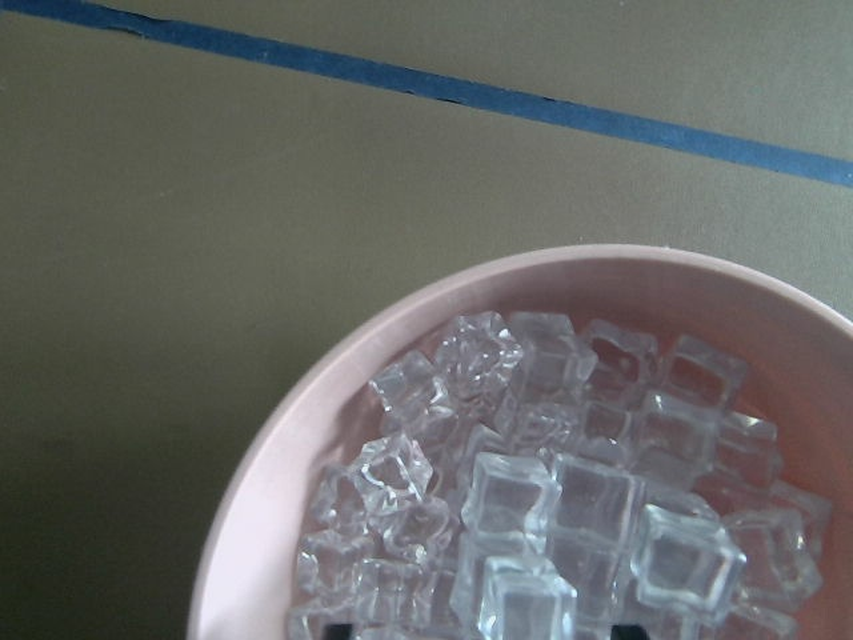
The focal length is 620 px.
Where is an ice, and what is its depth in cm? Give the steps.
Position in the image: (688, 563)
Opposite edges: (672, 610), (699, 519)
Size in pixels = sqrt((699 - 672)^2 + (610 - 519)^2) = 95 px
Real size ≈ 2.7 cm
Depth = focal length * real size / size in pixels = 620 * 2.7 / 95 = 17.6 cm
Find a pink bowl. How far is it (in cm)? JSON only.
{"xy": [664, 292], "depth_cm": 17.1}
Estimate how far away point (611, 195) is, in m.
0.247
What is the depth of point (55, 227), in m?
0.247
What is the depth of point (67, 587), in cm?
24.2
